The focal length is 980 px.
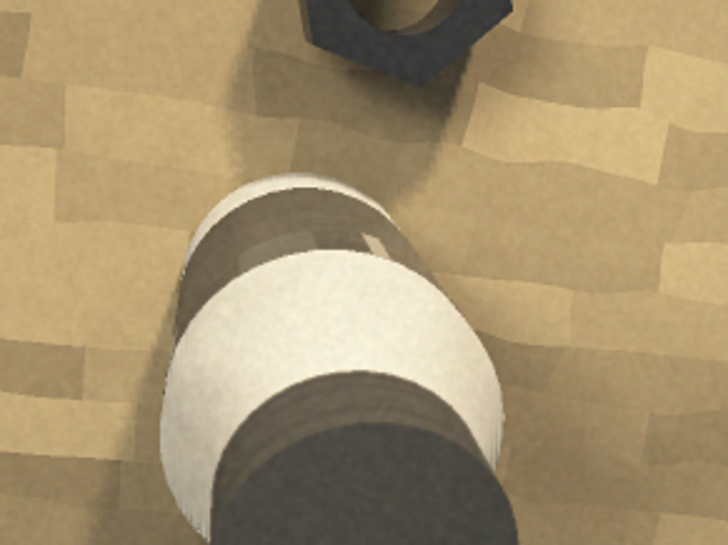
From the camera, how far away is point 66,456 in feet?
0.609

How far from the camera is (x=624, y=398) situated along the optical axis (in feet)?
0.650

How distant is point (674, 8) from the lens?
0.584 feet

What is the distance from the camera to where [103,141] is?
0.560 ft

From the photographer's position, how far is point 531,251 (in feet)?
0.613

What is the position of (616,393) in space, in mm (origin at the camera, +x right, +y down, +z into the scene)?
(51, 25, 198)

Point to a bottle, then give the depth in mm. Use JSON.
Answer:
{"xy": [333, 441], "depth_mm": 89}

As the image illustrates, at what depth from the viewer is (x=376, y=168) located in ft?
0.586

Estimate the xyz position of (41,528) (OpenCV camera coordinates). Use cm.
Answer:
(-6.3, 5.0, 18.9)

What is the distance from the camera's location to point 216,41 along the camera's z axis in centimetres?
16.9

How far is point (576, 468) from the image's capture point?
0.201 metres
